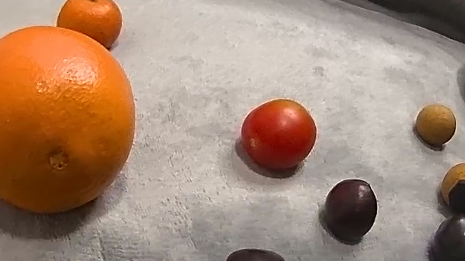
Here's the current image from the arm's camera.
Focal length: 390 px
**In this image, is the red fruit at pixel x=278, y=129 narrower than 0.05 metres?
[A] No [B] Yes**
B

